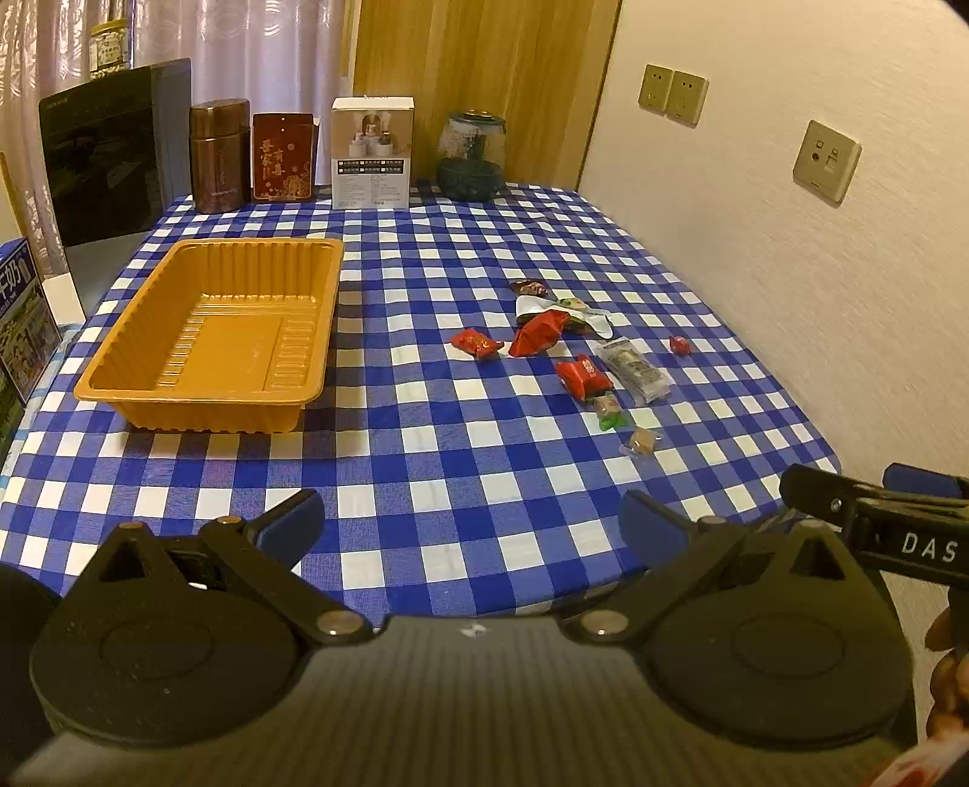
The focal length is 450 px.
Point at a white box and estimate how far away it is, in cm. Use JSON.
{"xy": [371, 132], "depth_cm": 63.7}
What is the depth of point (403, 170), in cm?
69.4
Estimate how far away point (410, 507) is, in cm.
32.0
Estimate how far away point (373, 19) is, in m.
0.601
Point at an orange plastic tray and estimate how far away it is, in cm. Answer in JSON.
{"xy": [220, 342], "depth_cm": 42.3}
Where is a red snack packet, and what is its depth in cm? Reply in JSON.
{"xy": [543, 329], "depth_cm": 45.2}
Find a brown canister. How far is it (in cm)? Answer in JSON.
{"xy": [217, 124], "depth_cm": 57.2}
